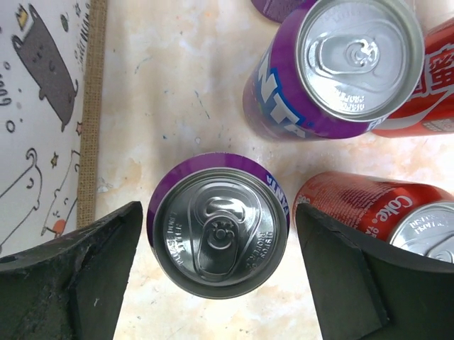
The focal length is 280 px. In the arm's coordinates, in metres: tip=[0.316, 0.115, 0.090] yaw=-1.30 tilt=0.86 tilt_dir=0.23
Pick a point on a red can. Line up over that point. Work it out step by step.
Red can: pixel (426, 115)
Spot straight below the gripper: (219, 209)
Error right in the picture: about 0.118 m
Error up in the picture: about 0.054 m
Picture right, in the arm's axes = (cos(yaw), sin(yaw)) = (cos(-1.30), sin(-1.30)) = (0.267, -0.964)
Picture up, in the arm's axes = (-sin(yaw), cos(yaw)) = (0.964, 0.267)
Move = error right * picture right + error up * picture up = 0.118 * (0.267, -0.964) + 0.054 * (0.964, 0.267) = (0.084, -0.099) m
Goal = tip + move = (0.316, 0.115) + (0.084, -0.099) = (0.400, 0.016) m
Length of the move = sqrt(0.084^2 + (-0.099)^2) = 0.130 m
Lined up to begin with (within 0.02 m)? 0.130 >= 0.02, so no
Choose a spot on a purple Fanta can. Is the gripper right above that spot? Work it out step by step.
Purple Fanta can: pixel (341, 65)
Spot straight below the gripper: (219, 209)
Error right in the picture: about 0.046 m
Error up in the picture: about 0.063 m
Picture right, in the arm's axes = (cos(yaw), sin(yaw)) = (cos(-1.30), sin(-1.30)) = (0.267, -0.964)
Picture up, in the arm's axes = (-sin(yaw), cos(yaw)) = (0.964, 0.267)
Move = error right * picture right + error up * picture up = 0.046 * (0.267, -0.964) + 0.063 * (0.964, 0.267) = (0.073, -0.028) m
Goal = tip + move = (0.316, 0.115) + (0.073, -0.028) = (0.389, 0.087) m
Length of the move = sqrt(0.073^2 + (-0.028)^2) = 0.078 m
Lined up (within 0.02 m)? 0.078 >= 0.02, so no
